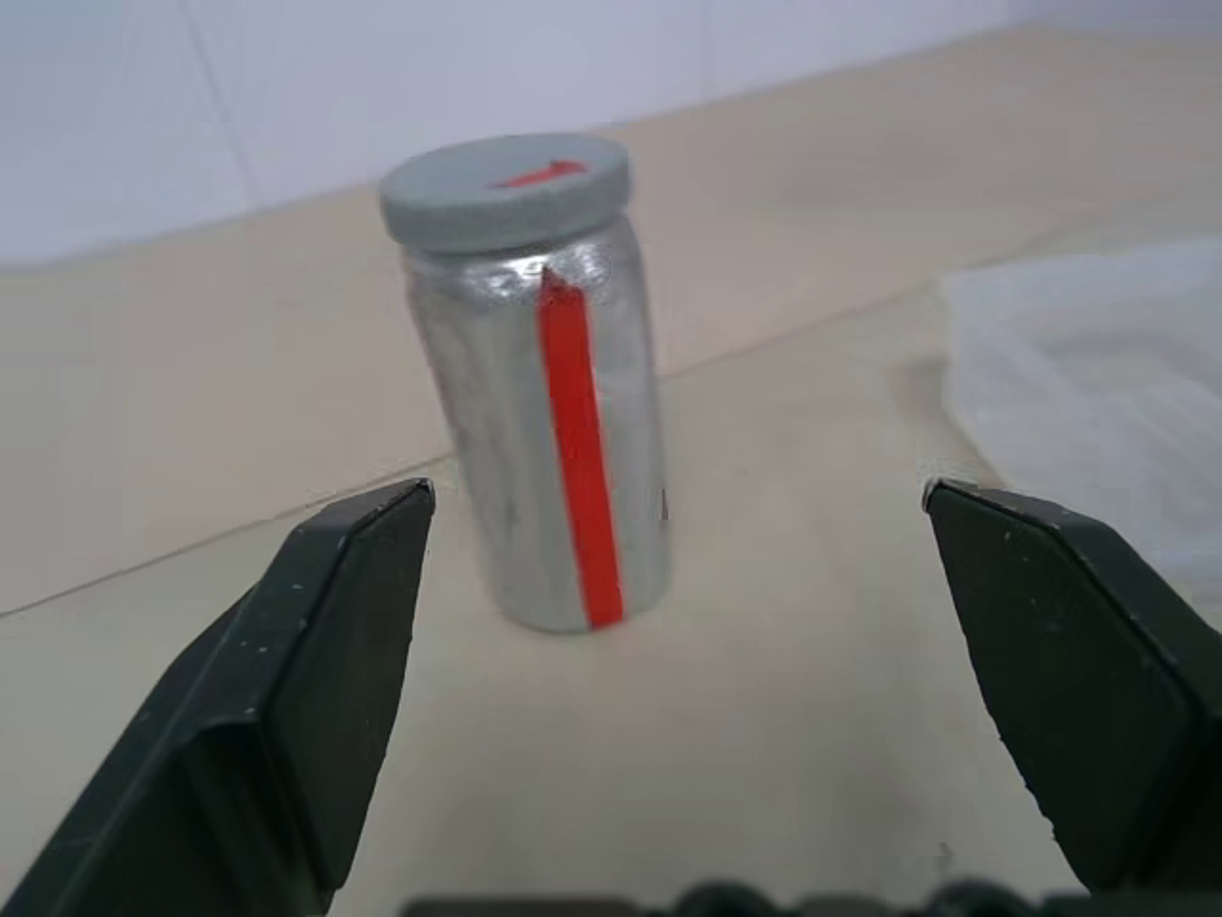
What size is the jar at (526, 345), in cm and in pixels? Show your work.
Real span ≈ 12.3 cm
Edge pixels: (498, 137), (565, 633)
Span in the image = √((565 − 498)² + (633 − 137)²) = 501 px
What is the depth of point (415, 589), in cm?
9.6
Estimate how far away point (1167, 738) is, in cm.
6.1
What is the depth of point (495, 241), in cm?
14.6
